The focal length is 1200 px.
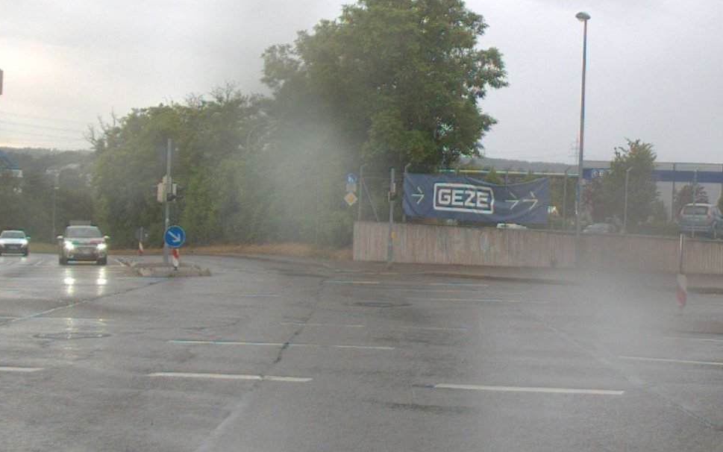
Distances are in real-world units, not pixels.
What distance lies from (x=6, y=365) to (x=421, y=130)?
36504 millimetres

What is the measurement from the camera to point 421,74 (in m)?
47.3

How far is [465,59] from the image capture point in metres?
49.8

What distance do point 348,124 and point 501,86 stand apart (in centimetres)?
678

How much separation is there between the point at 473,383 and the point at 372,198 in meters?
38.2

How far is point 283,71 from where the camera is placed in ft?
192

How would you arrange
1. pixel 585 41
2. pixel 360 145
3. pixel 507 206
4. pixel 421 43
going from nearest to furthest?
1. pixel 585 41
2. pixel 507 206
3. pixel 421 43
4. pixel 360 145

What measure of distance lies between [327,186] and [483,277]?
795 inches

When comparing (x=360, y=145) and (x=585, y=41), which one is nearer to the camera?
(x=585, y=41)

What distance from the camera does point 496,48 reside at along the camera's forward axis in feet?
166

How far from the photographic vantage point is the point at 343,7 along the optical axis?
5324cm

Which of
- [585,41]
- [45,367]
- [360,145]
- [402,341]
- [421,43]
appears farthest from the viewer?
[360,145]

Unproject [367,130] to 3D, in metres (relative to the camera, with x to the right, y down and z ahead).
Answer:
(0.26, -3.89, 51.68)

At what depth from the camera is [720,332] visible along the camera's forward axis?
17847 millimetres

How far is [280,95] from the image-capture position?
61779 mm

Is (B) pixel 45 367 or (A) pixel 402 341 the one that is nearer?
(B) pixel 45 367

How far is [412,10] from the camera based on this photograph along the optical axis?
158 ft

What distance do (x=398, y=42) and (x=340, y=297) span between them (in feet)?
75.9

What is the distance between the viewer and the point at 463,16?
164 ft

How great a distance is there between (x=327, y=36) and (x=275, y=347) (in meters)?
44.1

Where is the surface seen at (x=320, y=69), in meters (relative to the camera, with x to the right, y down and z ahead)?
(-1.69, -6.24, 50.84)

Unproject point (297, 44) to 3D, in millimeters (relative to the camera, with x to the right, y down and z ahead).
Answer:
(-3138, -8545, 60034)
